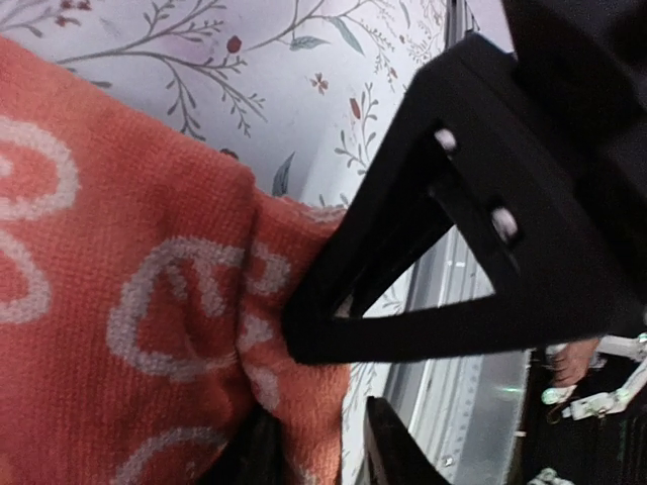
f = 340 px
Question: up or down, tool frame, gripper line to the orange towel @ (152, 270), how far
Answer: 5.3 cm up

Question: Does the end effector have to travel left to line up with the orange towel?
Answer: yep

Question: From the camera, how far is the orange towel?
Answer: about 6.6 cm

